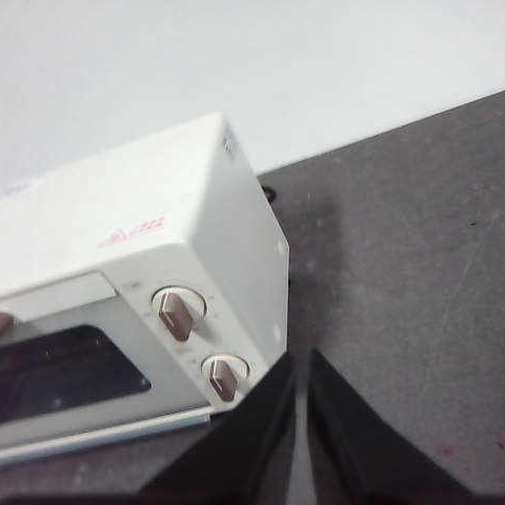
How far must the fingertips go to be at the oven seen at 112,305? Use centimeters.
About 23.7 cm
